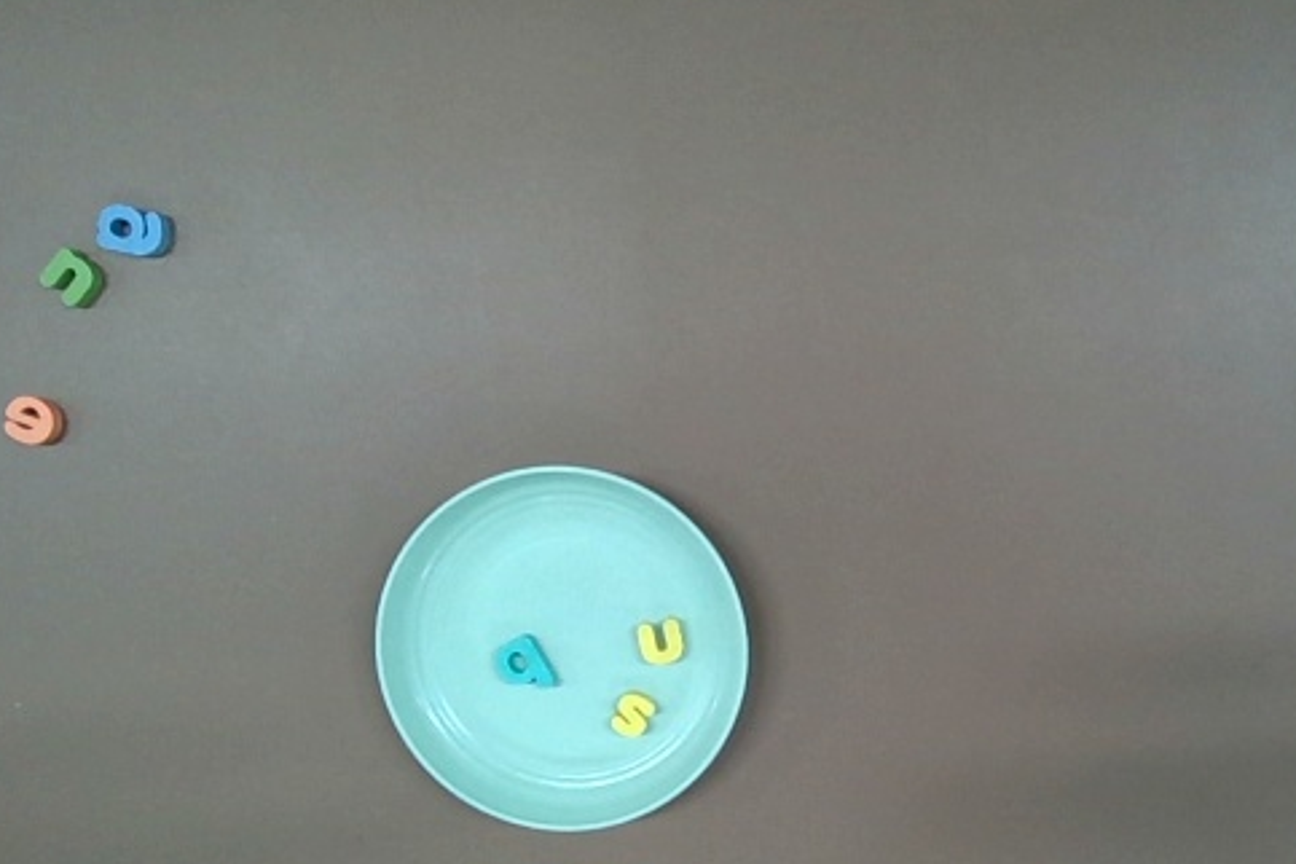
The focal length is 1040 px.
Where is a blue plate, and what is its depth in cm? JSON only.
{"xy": [567, 559], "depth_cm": 56.4}
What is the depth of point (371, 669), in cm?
57.9
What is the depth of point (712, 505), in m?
0.56
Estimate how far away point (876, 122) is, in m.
0.53
